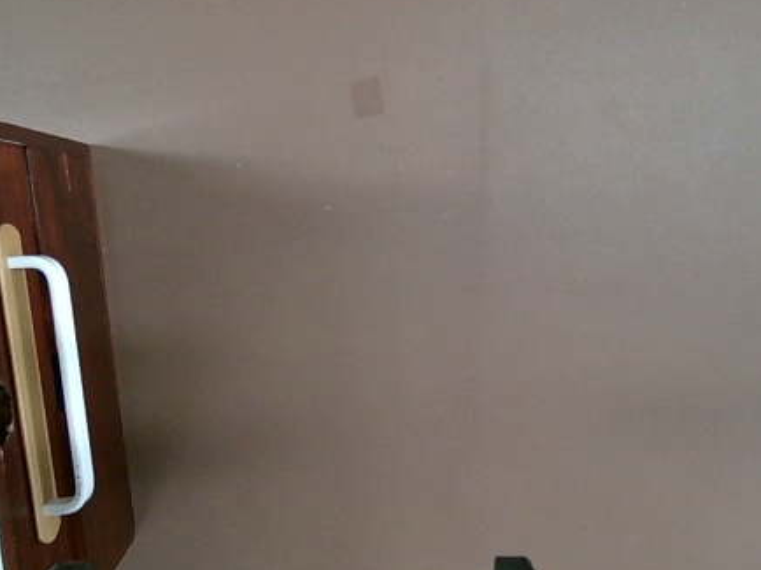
(1) Please estimate how far the white bar handle @ (21, 262) lies ahead of the gripper tips along its pointing axis. Answer in a sentence.
Solution: The axial distance from the jaws to the white bar handle @ (21, 262) is 10.4 inches.
(2) From the jaws, how far left or right is the white bar handle @ (21, 262)? Answer in a sentence.
Solution: Lining my fingers up with the white bar handle @ (21, 262) takes a sideways move of 7.1 inches to the left.
(3) tell me up or down in the wrist image to point at the white bar handle @ (21, 262)
Answer in a sentence.
Solution: To aim directly at the white bar handle @ (21, 262), the end effector must shift, in its own camera frame, up.
